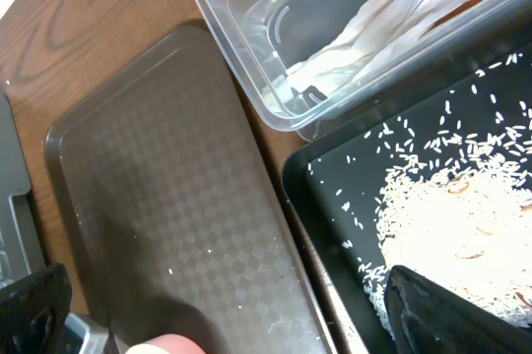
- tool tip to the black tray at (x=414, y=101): 21.9cm.
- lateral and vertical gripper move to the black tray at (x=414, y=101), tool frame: Right: 14.1cm / up: 2.3cm.
